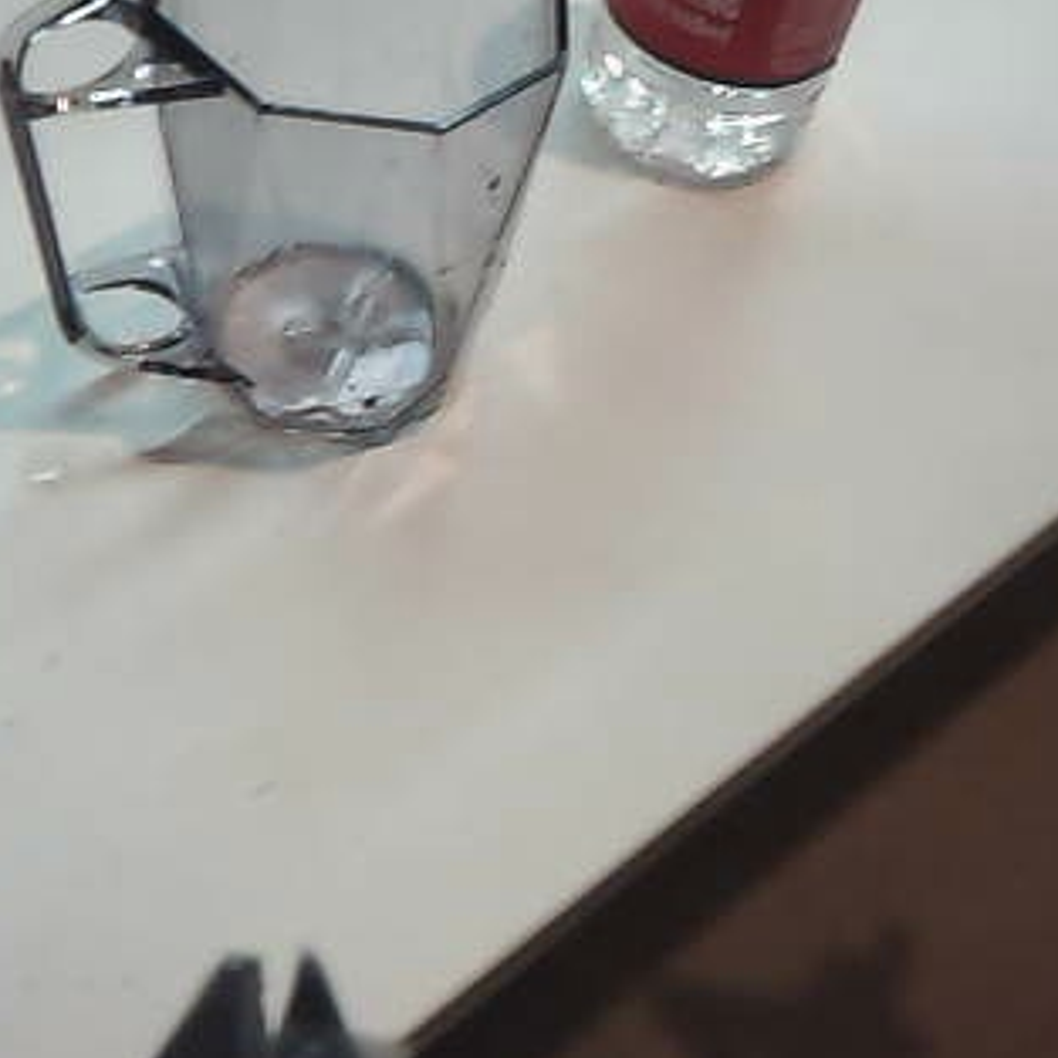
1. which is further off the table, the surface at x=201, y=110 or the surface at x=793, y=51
surface at x=201, y=110
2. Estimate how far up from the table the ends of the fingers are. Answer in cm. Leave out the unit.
18.2
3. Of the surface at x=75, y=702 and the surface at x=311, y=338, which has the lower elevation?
surface at x=75, y=702
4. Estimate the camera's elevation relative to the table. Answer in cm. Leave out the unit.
28.1
